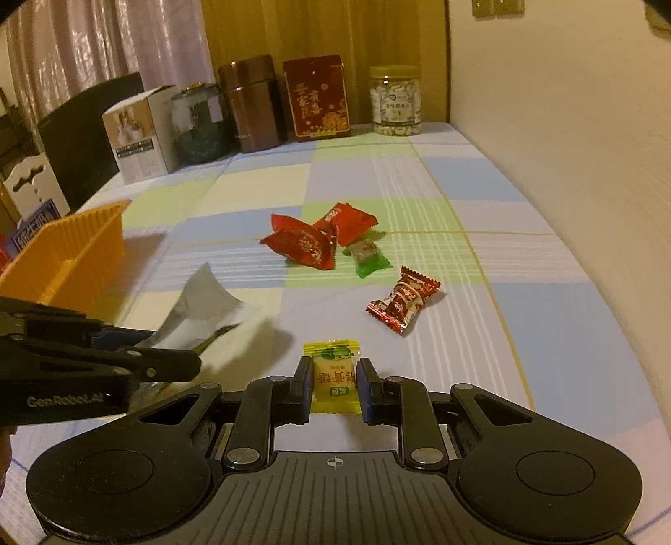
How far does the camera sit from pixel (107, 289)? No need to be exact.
Its depth is about 31 centimeters.
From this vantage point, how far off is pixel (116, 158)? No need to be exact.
Its depth is about 53 centimeters.
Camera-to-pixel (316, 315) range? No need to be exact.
Estimated at 25 centimeters.
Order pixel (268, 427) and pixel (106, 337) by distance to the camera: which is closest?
Pixel (268, 427) is in front.
